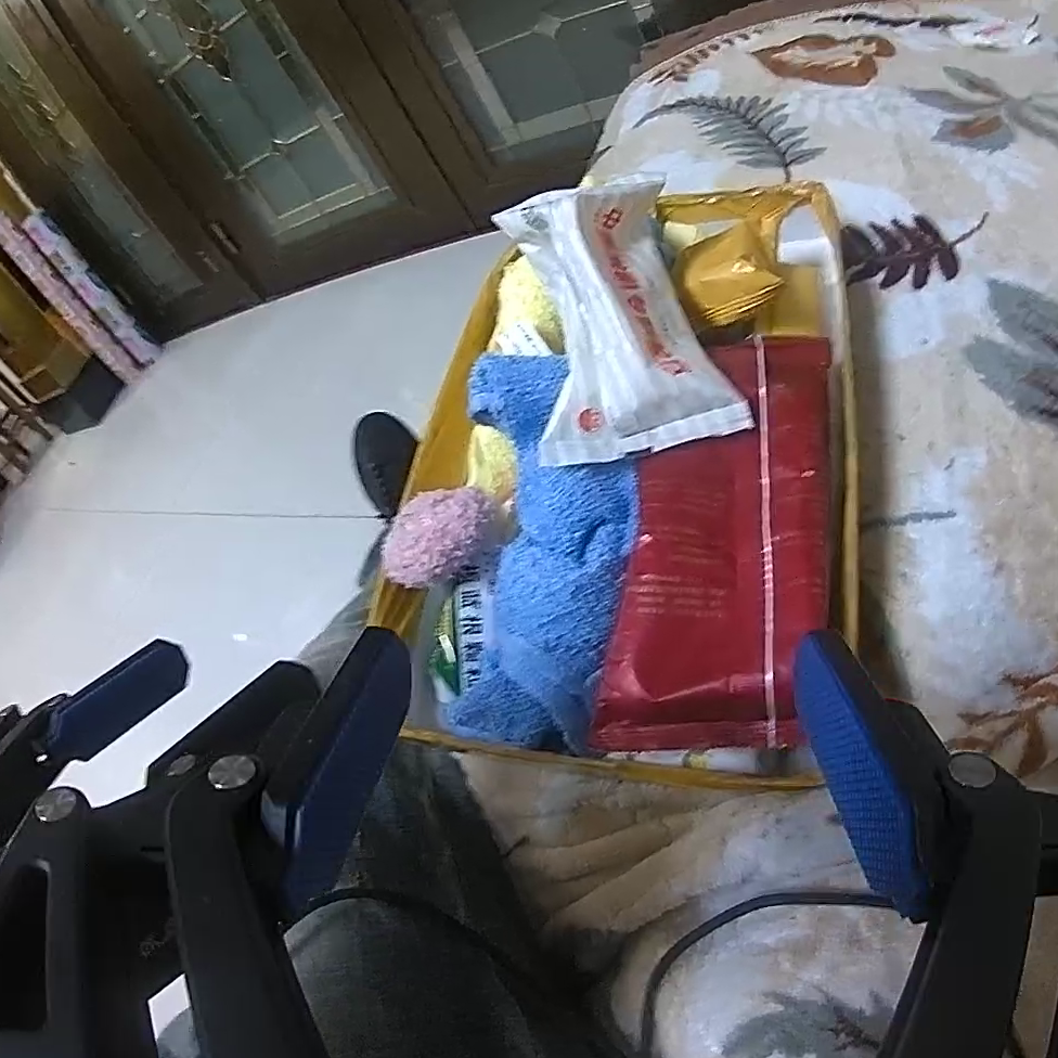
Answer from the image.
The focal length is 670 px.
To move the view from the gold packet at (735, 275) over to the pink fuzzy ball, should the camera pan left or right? left
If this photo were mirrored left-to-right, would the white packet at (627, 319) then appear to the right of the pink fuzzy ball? no
